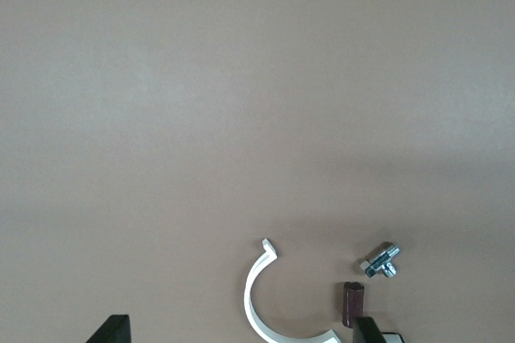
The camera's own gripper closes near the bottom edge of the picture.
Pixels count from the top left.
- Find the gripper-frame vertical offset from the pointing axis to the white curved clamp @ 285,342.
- It's 0.192 m down.
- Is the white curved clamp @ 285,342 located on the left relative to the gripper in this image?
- No
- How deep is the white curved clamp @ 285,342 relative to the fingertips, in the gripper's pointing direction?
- About 0.384 m, forward only.
